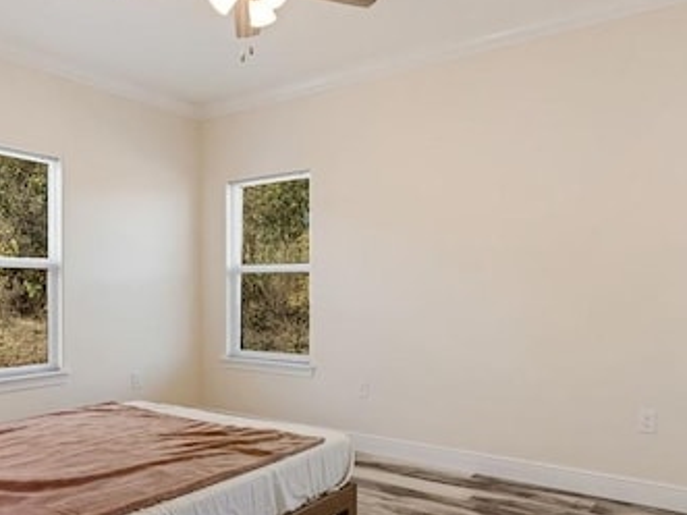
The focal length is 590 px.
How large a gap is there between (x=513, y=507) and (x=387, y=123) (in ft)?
8.47

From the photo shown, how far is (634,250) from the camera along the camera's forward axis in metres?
3.27

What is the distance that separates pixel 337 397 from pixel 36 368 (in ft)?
6.90

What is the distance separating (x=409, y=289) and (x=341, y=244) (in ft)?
2.16

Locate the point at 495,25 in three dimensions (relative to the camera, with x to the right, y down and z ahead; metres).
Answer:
(0.89, -1.36, 3.62)

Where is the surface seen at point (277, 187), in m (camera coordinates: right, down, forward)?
(-0.54, -0.55, 4.81)

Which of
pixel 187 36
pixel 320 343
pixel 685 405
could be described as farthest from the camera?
pixel 320 343

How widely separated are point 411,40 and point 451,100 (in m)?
0.45

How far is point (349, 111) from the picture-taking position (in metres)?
4.35

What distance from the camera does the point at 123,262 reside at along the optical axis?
4445mm

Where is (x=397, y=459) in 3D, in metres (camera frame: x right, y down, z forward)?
(0.37, 1.40, 3.99)

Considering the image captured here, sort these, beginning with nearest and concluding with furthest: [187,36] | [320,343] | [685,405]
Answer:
[685,405]
[187,36]
[320,343]

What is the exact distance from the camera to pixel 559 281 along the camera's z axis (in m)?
3.48

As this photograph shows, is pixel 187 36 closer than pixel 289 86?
Yes

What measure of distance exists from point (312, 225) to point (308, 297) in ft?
1.86

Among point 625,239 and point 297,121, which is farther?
point 297,121

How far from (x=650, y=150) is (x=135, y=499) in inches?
119

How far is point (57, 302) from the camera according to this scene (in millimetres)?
4022

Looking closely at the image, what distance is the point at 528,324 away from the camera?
11.7 feet

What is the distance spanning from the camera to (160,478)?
1971 millimetres

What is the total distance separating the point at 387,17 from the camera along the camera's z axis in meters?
3.49

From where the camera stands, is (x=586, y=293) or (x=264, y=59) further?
(x=264, y=59)

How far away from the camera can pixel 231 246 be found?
4977 mm
